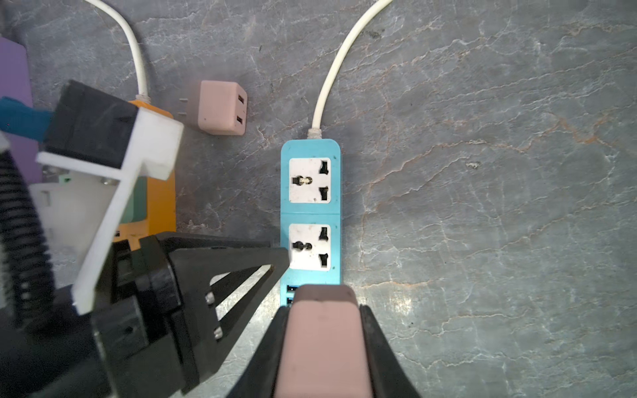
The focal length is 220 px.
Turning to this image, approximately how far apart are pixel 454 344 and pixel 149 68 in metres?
0.385

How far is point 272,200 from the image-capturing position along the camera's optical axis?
21.4 cm

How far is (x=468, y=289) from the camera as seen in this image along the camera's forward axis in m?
0.190

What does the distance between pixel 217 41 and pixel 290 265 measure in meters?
0.218

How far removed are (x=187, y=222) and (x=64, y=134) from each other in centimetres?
14.9

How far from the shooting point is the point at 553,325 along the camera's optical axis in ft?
0.596

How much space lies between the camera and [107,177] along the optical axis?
0.326ft

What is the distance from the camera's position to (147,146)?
0.354 feet

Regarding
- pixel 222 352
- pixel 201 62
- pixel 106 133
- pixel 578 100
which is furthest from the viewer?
pixel 201 62

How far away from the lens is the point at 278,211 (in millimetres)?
213

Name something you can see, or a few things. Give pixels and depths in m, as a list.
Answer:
- orange strip (160, 192): 0.210 m
- loose pink adapter (221, 108): 0.195 m
- blue power strip (312, 213): 0.178 m
- pink plug (323, 344): 0.067 m

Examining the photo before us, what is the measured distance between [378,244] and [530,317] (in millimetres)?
133

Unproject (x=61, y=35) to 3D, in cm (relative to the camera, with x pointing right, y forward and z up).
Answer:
(-29.3, 25.1, 16.4)

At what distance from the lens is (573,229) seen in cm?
18.1

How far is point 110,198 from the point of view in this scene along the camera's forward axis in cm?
10.3

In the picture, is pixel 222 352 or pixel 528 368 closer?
pixel 222 352

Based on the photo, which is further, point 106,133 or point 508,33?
point 508,33

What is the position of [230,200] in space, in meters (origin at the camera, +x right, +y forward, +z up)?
(-0.090, 0.220, -0.009)
